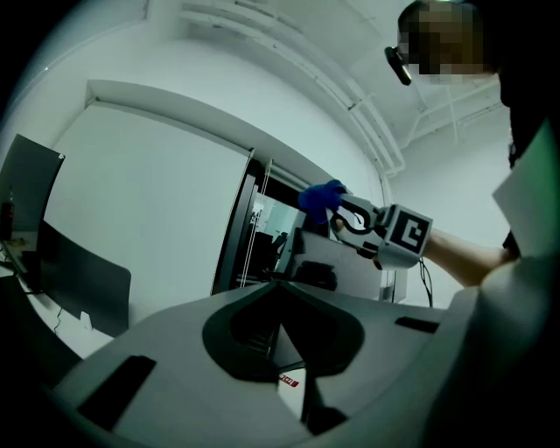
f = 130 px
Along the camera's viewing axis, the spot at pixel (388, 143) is 59.0 inches out.
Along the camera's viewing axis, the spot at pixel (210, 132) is 25.0 inches out.
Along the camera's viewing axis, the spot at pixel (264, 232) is 33.1 inches out.
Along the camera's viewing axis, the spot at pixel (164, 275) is 16.2 inches out.
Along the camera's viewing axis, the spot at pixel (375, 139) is 52.4 inches out.
